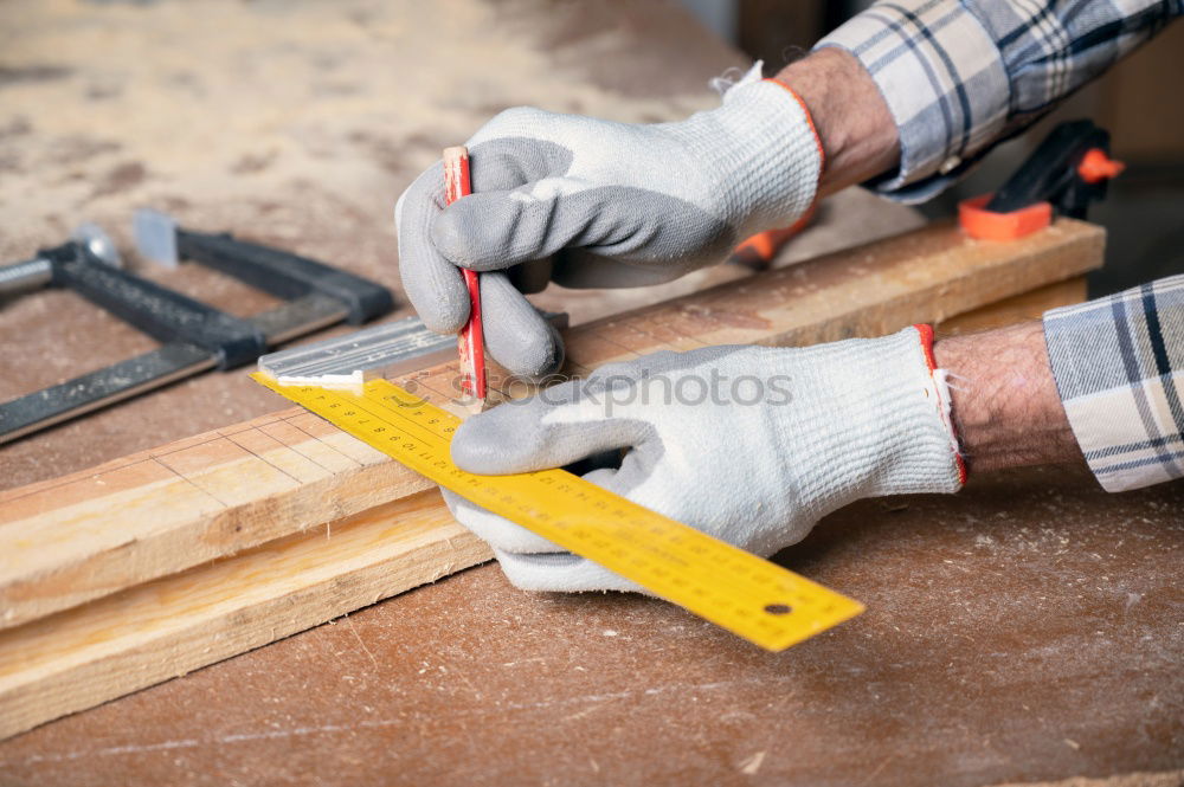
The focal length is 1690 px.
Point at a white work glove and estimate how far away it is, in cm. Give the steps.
Position in the image: (722, 444)
Edges: (442, 490), (946, 408)
Size in pixels = sqrt((946 - 442)^2 + (490 - 408)^2) = 511 px
Real size: about 19.7 cm
Depth = focal length * real size / size in pixels = 1690 * 19.7 / 511 = 65.2 cm
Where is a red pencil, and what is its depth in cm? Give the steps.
Position in the image: (470, 281)
Edges: (454, 148), (477, 399)
Size in pixels = sqrt((477 - 454)^2 + (399 - 148)^2) = 252 px
Real size: about 10.4 cm
Depth = focal length * real size / size in pixels = 1690 * 10.4 / 252 = 69.7 cm
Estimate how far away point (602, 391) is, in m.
0.644
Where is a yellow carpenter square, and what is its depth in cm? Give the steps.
Position in the image: (593, 521)
Edges: (257, 374), (830, 625)
Size in pixels = sqrt((830 - 257)^2 + (625 - 374)^2) = 626 px
Real size: about 22.2 cm
Depth = focal length * real size / size in pixels = 1690 * 22.2 / 626 = 59.9 cm
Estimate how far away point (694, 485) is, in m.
0.630
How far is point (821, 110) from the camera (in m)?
0.801
